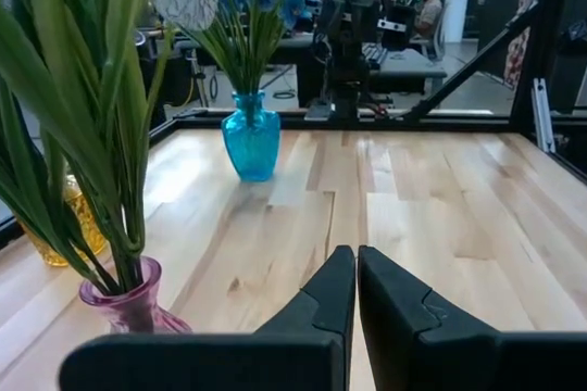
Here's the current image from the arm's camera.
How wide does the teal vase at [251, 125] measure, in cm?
~8.3 centimetres
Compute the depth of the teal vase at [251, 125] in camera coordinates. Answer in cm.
~49.8 centimetres
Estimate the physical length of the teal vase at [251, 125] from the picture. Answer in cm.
~12.5 centimetres
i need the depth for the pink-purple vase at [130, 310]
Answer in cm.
~16.2 centimetres
